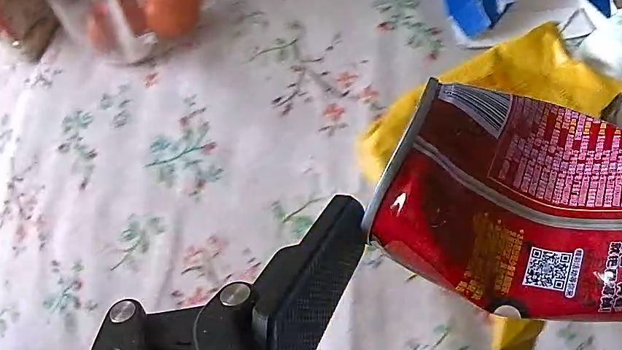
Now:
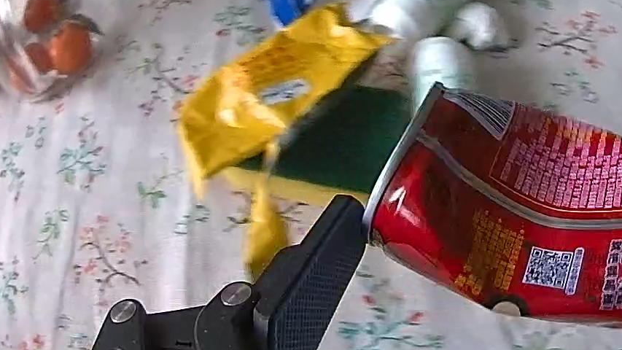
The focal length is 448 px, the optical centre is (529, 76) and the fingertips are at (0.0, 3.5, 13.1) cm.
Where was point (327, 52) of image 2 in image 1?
[555, 87]
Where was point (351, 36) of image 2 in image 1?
[582, 72]
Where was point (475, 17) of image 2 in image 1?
out of view
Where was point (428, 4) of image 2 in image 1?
out of view
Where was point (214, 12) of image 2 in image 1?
out of view
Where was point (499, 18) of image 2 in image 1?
out of view
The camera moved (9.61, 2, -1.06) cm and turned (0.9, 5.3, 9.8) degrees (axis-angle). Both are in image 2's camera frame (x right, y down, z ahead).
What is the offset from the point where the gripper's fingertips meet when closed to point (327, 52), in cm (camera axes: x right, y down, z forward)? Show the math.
Same point in image 1: (555, 87)
Lens distortion: too large to triangulate
Depth ≈ 20.7 cm
Right of the camera ≈ -10.1 cm
Down from the camera ≈ -1.2 cm
Offset = (right, down, depth) − fingertips = (-10.1, -1.2, 20.7) − (0.0, 3.5, 13.1) = (-10.1, -4.7, 7.6) cm
Between the fingers? no
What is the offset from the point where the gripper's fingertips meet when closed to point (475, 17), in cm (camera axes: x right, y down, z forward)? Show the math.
Same point in image 1: out of view, so can't triangulate
Depth ≈ 27.2 cm
Right of the camera = (x − centre x) × depth / focal length = (475 − 529) × 27.2 / 448 = -3.3 cm
Down from the camera = (y − centre y) × depth / focal length = (17 − 76) × 27.2 / 448 = -3.6 cm
Offset = (right, down, depth) − fingertips = (-3.3, -3.6, 27.2) − (0.0, 3.5, 13.1) = (-3.3, -7.1, 14.1) cm
Between the fingers? no
